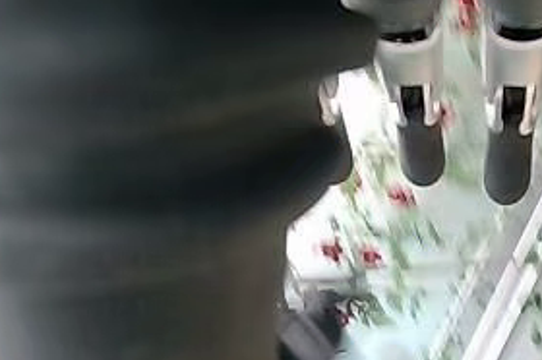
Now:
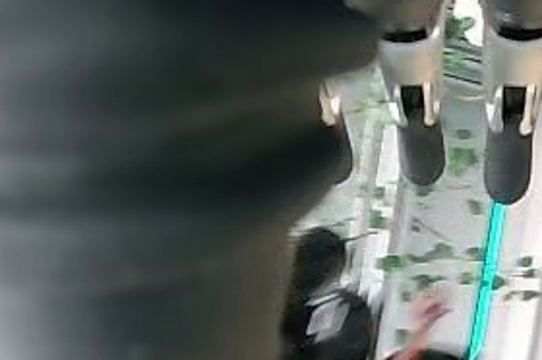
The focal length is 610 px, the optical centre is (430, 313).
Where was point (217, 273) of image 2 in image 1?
on the gripper
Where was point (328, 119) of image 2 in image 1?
on the gripper
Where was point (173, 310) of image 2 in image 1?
on the gripper
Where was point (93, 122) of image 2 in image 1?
on the gripper
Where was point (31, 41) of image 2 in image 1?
on the gripper
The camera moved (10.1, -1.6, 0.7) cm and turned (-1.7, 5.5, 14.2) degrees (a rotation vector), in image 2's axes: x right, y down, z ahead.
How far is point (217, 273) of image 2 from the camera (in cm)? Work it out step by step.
Match in image 1: it moves with the camera, so can't triangulate
Depth by eye ≈ 6.7 cm
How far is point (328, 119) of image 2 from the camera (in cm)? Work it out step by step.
Match in image 1: it moves with the camera, so can't triangulate
Depth by eye ≈ 6.9 cm
